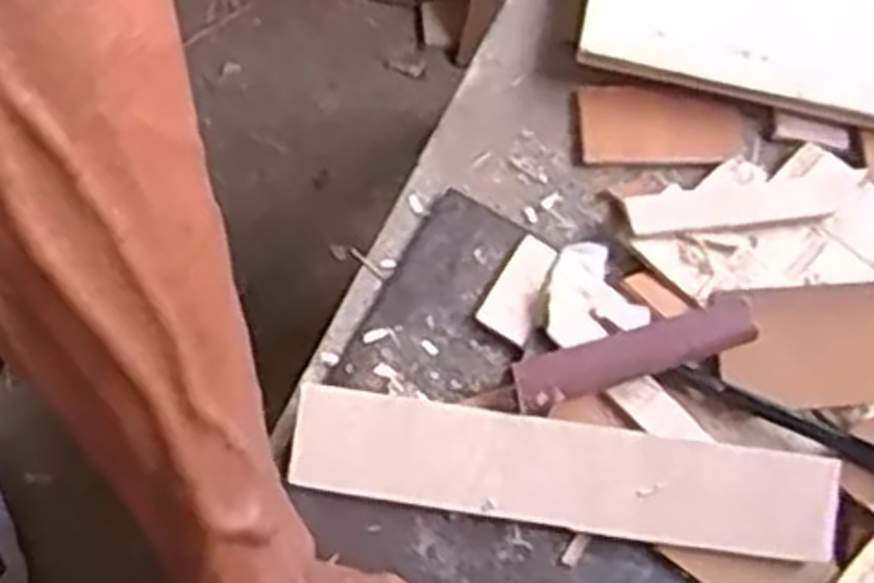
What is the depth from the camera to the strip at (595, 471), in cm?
45.8
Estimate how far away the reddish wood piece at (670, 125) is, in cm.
51.7
